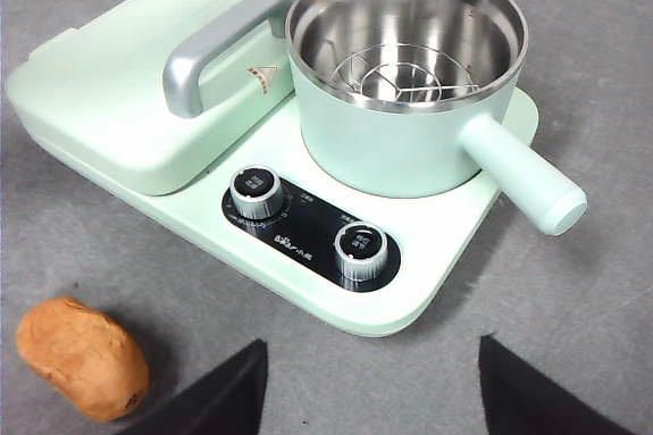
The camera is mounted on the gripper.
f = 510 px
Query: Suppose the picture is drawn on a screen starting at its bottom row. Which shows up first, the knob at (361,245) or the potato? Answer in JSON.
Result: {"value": "the potato"}
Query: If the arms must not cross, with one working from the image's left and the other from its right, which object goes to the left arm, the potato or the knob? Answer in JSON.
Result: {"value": "the potato"}
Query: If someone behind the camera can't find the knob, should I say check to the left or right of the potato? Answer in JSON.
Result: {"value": "right"}
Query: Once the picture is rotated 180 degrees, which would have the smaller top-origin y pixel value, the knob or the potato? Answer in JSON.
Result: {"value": "the potato"}
